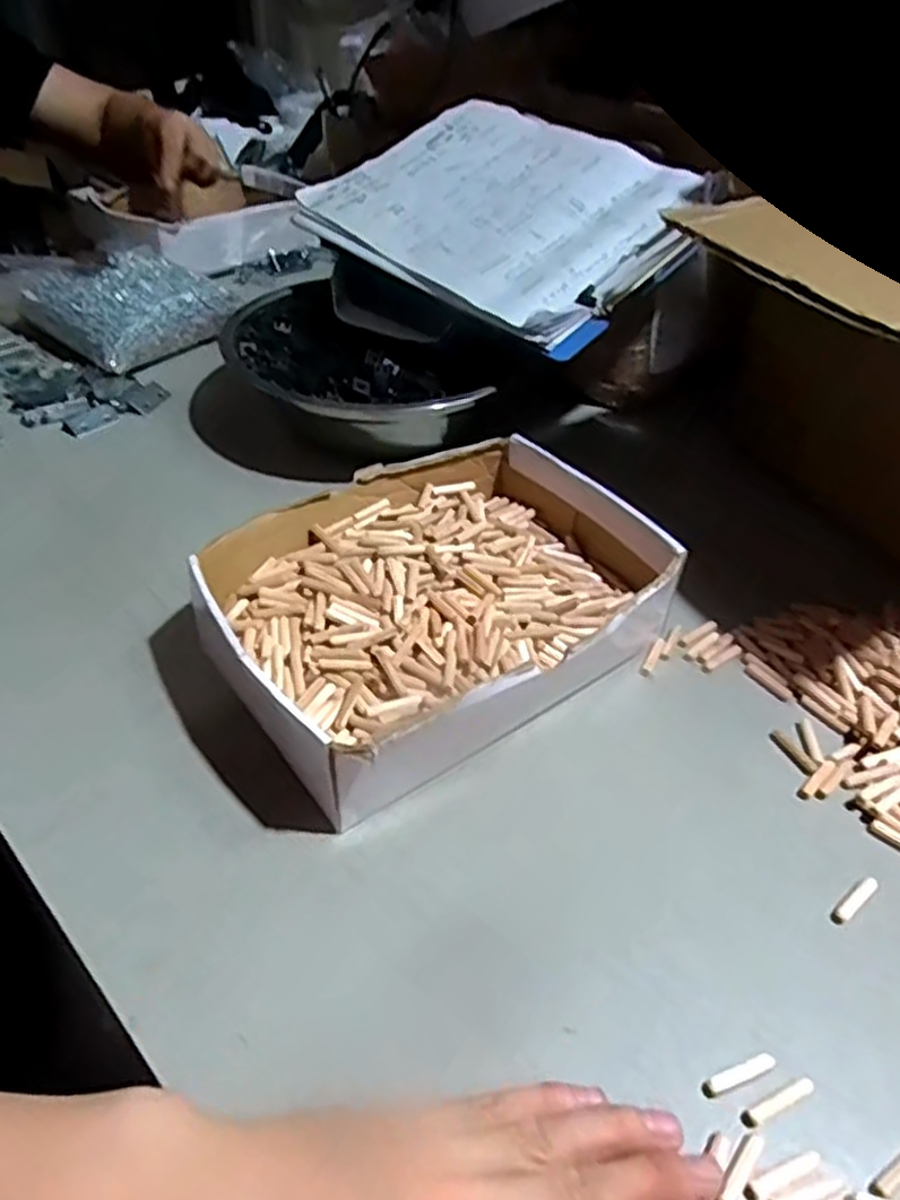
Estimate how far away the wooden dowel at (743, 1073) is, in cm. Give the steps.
Edges: (702, 1093), (774, 1058)
True span ≈ 3.1 cm
Span in the image = √((774 − 702)² + (1093 − 1058)²) = 80 px
Focal length ≈ 800 px
Depth = focal length × true span / span in the image = 800 × 3.1 / 80 = 31.0 cm
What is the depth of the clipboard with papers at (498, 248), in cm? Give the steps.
Edges: (301, 188), (592, 341)
True span ≈ 26.5 cm
Span in the image = √((592 − 301)² + (341 − 188)²) = 329 px
Depth = focal length × true span / span in the image = 800 × 26.5 / 329 = 64.4 cm
